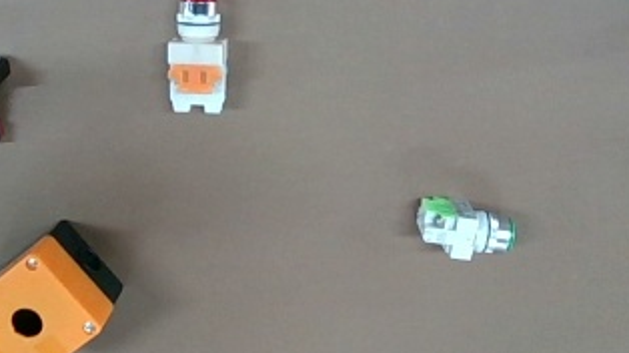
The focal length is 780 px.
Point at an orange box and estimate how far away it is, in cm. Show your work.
Location: (47, 303)
Endpoints: (8, 267), (78, 347)
Apparent span = √((78 − 8)² + (347 − 267)²) = 106 px
True span ≈ 7.2 cm
Distance from the camera = focal length × true span / apparent span = 780 × 7.2 / 106 = 53.0 cm
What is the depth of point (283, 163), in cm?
55.6
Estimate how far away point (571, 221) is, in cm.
55.4
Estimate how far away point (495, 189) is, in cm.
55.2
